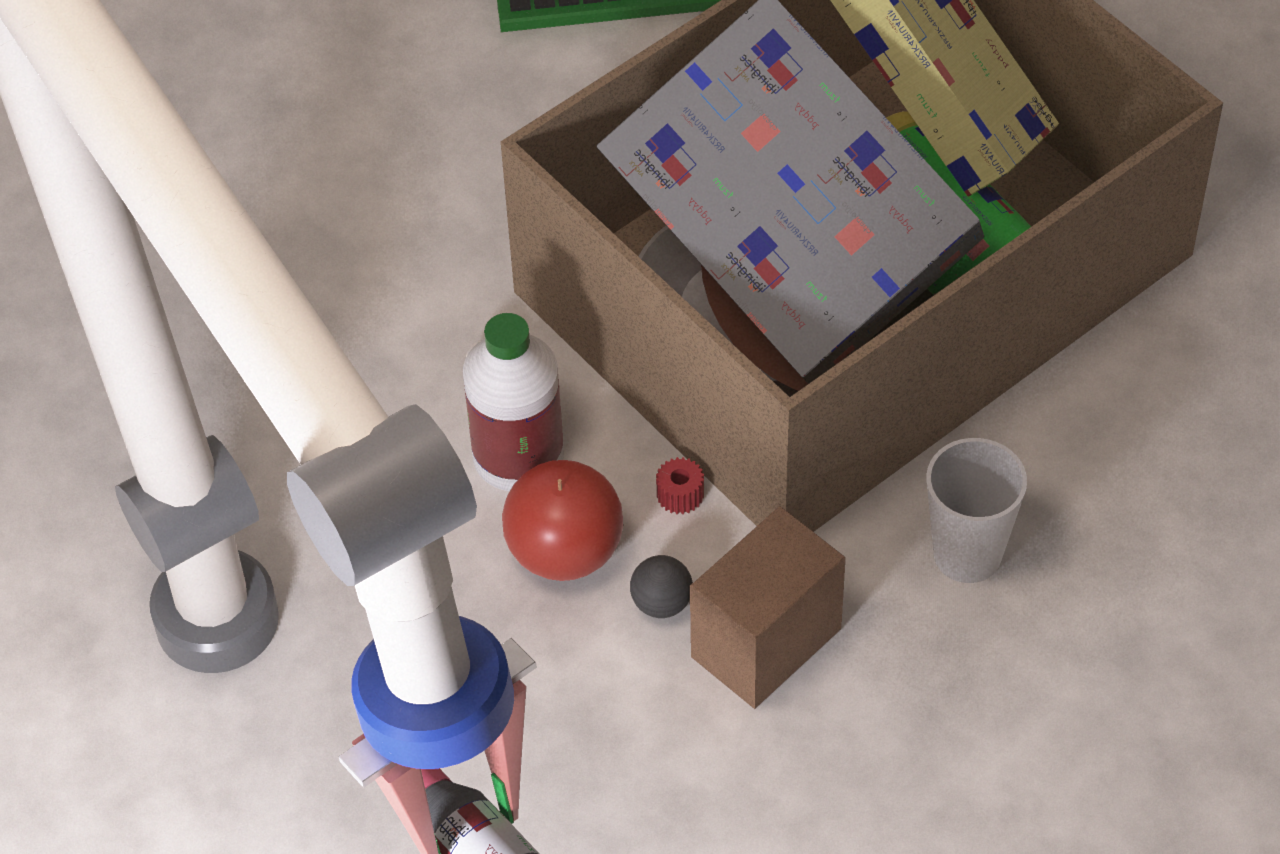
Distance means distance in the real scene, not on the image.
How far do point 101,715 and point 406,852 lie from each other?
234mm

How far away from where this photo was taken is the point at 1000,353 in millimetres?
2148

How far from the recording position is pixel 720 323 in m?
2.164

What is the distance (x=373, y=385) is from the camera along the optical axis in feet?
7.258

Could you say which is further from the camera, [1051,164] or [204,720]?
[1051,164]

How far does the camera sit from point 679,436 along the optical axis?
7.077 ft

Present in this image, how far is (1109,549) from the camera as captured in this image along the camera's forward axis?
2118 millimetres

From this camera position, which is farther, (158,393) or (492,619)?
(492,619)

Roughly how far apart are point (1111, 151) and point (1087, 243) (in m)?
0.158

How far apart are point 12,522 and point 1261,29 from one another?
1.024 m

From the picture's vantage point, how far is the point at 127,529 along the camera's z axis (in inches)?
84.47

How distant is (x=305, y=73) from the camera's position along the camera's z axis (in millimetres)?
2386

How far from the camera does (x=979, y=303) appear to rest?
81.56 inches

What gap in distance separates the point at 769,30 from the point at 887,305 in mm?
205

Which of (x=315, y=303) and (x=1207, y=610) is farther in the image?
(x=315, y=303)

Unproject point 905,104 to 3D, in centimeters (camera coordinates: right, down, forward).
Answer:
(18.4, -22.3, 213.1)

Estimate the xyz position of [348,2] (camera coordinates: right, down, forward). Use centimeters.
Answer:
(-23.0, -33.5, 242.8)

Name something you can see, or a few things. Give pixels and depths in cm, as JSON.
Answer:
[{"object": "bottle", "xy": [512, 402], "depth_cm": 207.3}, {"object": "ball", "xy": [661, 586], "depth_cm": 206.2}]
